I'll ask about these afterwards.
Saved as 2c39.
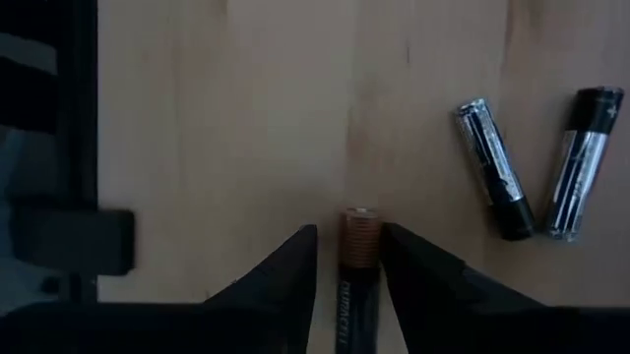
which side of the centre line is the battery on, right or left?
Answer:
Right
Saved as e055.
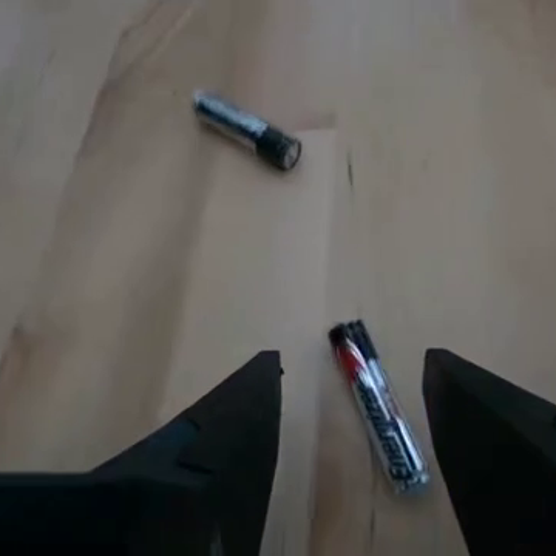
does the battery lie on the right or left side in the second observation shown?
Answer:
Right
